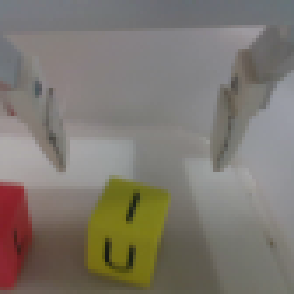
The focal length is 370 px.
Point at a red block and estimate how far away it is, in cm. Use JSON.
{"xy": [12, 225], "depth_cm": 17.0}
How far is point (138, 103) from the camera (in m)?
0.293
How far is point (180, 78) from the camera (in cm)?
28.7
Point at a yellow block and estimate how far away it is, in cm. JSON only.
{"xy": [127, 229], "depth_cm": 17.5}
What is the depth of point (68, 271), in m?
0.196
